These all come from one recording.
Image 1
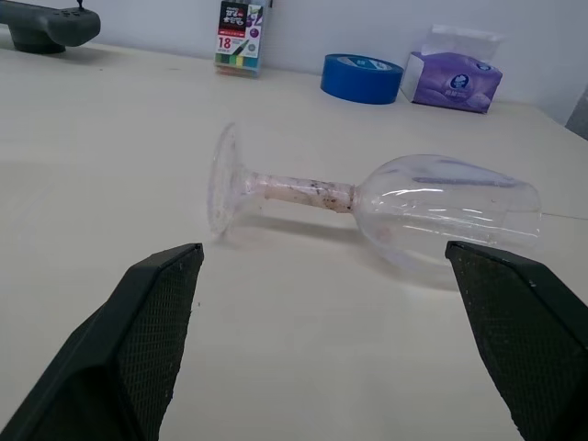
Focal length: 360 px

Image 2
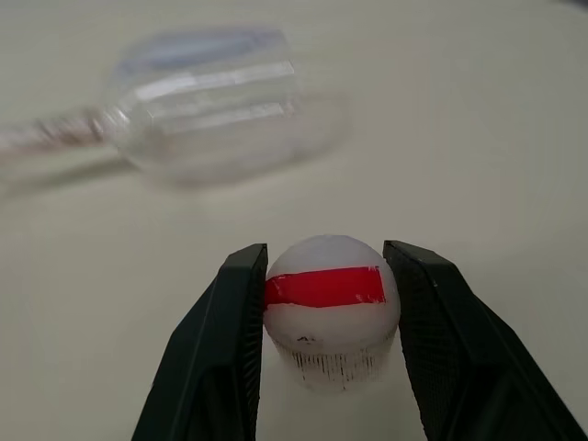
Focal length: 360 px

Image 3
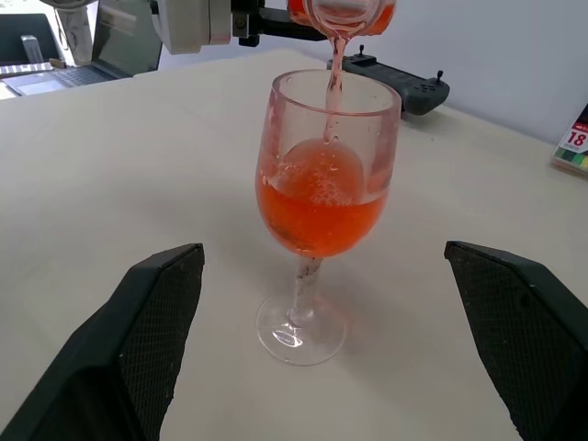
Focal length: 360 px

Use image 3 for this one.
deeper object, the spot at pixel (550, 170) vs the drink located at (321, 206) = The spot at pixel (550, 170)
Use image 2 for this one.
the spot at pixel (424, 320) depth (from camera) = 0.07 metres
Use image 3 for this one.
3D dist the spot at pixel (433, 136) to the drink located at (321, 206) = 0.44 metres
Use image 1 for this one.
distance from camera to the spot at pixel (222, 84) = 0.50 metres
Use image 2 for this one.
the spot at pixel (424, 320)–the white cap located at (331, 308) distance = 0.02 metres
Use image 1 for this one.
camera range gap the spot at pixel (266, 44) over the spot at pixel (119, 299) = 0.54 metres
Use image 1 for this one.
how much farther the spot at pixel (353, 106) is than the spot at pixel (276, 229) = 0.27 metres
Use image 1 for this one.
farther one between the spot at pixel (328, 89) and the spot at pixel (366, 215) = The spot at pixel (328, 89)
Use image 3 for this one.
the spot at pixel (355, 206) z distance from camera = 0.18 metres
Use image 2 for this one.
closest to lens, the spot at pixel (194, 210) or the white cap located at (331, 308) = The white cap located at (331, 308)
